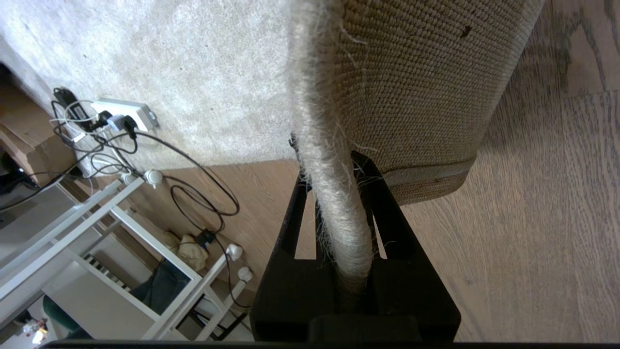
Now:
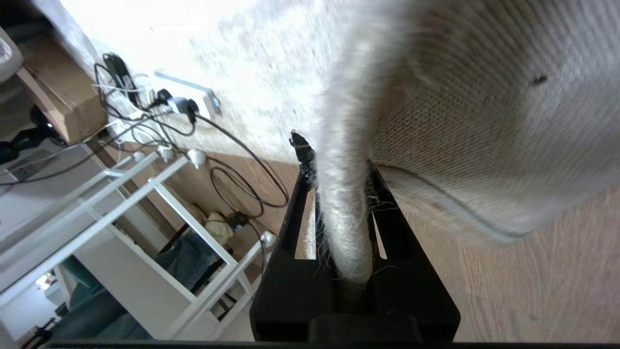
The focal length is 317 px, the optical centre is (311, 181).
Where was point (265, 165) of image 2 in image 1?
[209, 172]
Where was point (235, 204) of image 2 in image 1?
[200, 221]
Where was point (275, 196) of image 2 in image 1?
[228, 204]
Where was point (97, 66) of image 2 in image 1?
[53, 103]
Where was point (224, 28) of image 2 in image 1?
[136, 40]
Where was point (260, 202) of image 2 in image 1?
[218, 214]
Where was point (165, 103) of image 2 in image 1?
[107, 123]
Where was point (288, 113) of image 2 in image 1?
[208, 112]
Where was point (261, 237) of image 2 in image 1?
[226, 251]
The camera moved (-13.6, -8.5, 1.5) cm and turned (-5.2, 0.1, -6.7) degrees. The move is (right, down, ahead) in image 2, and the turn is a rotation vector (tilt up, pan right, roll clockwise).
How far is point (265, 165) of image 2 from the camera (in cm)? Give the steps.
In image 1: (209, 172)
Lens distortion: small
Without the rotation = (209, 172) rotated by (5.2, -0.1, 6.7) degrees = (211, 131)
Disparity in x = 211 - 265 = -54 px
Pixels from centre = 211 - 311 = -100 px
Depth = (focal length · move right - pixels from centre · move ahead) / disparity = (317 · (-13.6) - (-100) · 1.5) / (-54) = (-4311.2 - (-150)) / (-54) = -4161.2 / (-54) = 77.1 cm
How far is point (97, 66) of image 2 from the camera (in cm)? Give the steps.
In image 1: (53, 103)
Lens distortion: small
Without the rotation = (53, 103) rotated by (5.2, -0.1, 6.7) degrees = (57, 41)
Disparity in x = 57 - 97 = -40 px
Pixels from centre = 57 - 311 = -254 px
Depth = (focal length · move right - pixels from centre · move ahead) / disparity = (317 · (-13.6) - (-254) · 1.5) / (-40) = (-4311.2 - (-381)) / (-40) = -3930.2 / (-40) = 98.3 cm
